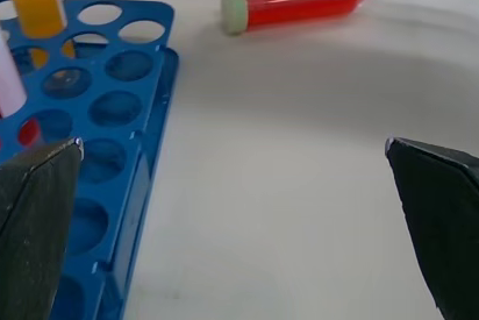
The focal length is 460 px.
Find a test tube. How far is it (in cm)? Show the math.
Location: (249, 8)
Endpoints: (222, 11), (364, 0)
Apparent size = √((364 − 222)² + (11 − 0)²) = 142 px
True size ≈ 11.2 cm
Depth = focal length × true size / apparent size = 460 × 11.2 / 142 = 36.3 cm
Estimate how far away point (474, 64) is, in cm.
32.3
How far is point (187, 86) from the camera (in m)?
0.316
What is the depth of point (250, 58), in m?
0.334
